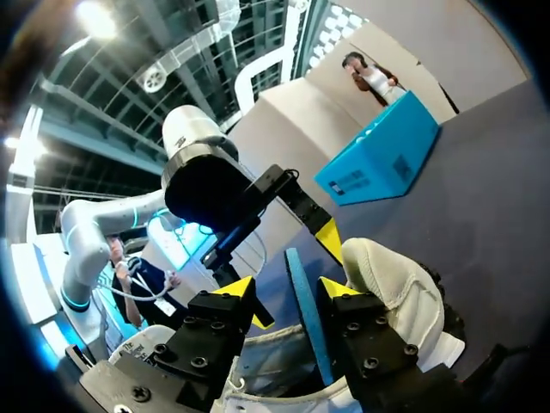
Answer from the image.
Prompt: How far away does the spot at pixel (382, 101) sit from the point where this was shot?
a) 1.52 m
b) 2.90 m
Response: a

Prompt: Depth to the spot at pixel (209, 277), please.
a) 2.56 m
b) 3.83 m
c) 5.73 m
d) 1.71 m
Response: d

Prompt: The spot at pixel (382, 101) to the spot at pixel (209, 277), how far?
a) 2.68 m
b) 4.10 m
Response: a

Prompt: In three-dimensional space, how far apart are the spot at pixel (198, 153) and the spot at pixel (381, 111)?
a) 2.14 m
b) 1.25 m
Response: a

